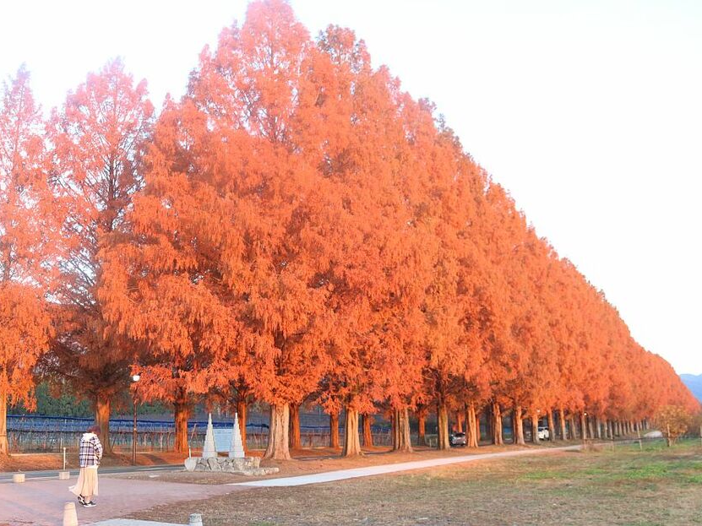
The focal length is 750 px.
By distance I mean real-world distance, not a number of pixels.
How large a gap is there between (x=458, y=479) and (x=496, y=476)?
6.38ft

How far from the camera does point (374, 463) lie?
102 ft

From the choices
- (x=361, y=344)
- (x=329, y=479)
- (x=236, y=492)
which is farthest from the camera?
(x=361, y=344)

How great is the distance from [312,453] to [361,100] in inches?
891

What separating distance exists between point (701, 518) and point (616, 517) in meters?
1.37

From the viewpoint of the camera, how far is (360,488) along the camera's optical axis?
1983 centimetres

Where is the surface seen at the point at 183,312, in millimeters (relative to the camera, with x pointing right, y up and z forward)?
(-5782, -1723, 25833)

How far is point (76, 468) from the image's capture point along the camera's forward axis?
2976 cm

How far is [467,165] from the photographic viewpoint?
47.5 m

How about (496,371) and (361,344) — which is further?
(496,371)

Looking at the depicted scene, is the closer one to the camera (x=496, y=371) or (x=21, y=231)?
(x=21, y=231)

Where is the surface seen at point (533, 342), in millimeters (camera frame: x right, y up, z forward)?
(11398, -4959, 46835)

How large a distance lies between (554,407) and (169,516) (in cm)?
5631

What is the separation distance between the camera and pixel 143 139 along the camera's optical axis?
34.2 meters

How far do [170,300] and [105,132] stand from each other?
12024 millimetres

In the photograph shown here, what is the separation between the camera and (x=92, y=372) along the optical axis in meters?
34.4

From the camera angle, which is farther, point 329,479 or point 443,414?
point 443,414

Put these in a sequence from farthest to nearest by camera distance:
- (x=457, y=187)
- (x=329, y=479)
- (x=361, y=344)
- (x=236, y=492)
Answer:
1. (x=457, y=187)
2. (x=361, y=344)
3. (x=329, y=479)
4. (x=236, y=492)

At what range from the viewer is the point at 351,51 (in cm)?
3694

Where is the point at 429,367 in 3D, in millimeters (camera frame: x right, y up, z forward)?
(4419, -5891, 42127)

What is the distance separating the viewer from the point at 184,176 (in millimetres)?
28392

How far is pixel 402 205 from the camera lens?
3205 cm

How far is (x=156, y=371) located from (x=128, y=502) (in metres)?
12.0
